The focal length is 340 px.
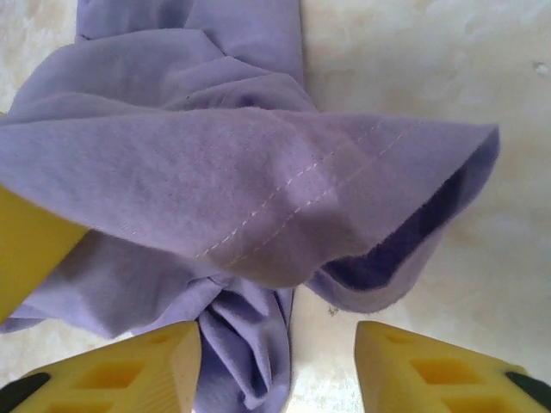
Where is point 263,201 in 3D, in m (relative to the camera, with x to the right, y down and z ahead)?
(-0.003, -0.002, 0.074)

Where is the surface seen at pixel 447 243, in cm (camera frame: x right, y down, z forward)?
(7.7, 1.5, 15.0)

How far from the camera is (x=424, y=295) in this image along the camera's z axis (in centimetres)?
15.2

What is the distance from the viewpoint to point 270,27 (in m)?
0.182

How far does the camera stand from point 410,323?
154 mm

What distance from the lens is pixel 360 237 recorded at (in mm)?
76

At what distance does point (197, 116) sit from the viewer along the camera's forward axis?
0.074 meters

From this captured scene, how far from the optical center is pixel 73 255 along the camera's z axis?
0.096m

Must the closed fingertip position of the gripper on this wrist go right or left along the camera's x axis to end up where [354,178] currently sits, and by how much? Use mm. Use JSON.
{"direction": "right", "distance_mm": 17}

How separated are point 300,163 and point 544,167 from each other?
120 millimetres

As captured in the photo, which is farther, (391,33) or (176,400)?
(391,33)

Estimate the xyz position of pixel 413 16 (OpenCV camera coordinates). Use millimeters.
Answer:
(70, -98, 170)

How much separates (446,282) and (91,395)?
140 millimetres

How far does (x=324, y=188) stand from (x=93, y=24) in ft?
0.901

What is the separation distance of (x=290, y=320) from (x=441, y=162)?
0.430 ft

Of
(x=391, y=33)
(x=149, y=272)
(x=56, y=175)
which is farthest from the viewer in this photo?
(x=391, y=33)

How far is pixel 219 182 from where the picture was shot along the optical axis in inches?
2.83

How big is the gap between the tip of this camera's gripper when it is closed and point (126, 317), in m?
0.058

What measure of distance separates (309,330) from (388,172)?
0.124 m

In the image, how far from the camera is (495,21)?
0.150m

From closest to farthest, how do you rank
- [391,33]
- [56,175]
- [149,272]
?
[56,175]
[149,272]
[391,33]

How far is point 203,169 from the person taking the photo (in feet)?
0.234

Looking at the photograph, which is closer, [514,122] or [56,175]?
[56,175]

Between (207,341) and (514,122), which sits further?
(207,341)

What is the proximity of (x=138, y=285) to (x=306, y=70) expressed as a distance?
0.152 m

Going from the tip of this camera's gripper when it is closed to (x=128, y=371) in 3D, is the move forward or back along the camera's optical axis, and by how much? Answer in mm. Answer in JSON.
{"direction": "back", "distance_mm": 22}

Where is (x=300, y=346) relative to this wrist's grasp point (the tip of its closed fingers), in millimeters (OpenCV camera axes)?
(13, 37, 87)
